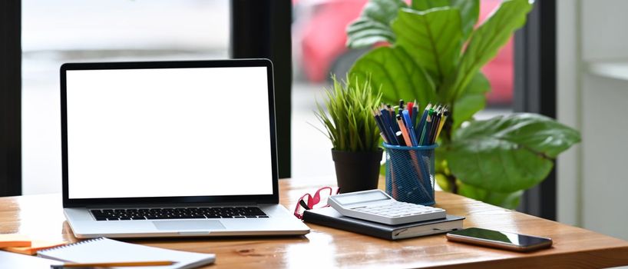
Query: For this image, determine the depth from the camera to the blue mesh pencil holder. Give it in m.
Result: 2.00m.
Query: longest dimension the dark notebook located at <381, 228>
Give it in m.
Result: 0.24m.
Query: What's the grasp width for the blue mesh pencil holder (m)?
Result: 0.08m.
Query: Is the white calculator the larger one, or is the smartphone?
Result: The white calculator.
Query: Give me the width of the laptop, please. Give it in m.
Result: 0.34m.
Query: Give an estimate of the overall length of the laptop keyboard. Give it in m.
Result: 0.27m.
